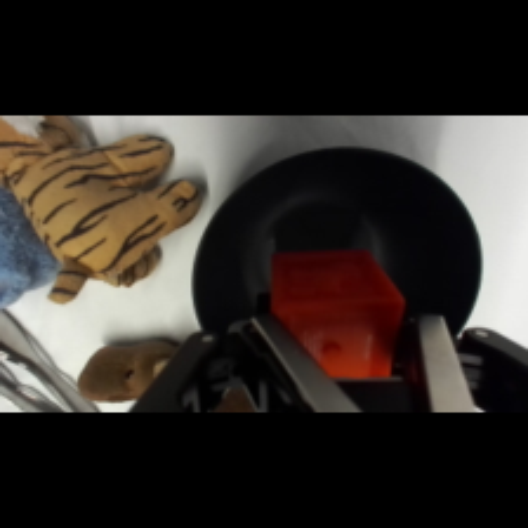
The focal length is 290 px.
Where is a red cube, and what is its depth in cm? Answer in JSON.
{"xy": [342, 309], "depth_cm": 11.3}
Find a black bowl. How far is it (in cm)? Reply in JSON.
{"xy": [423, 234], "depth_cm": 19.0}
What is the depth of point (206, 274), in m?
0.177
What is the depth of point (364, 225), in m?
0.212
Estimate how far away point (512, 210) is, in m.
0.211
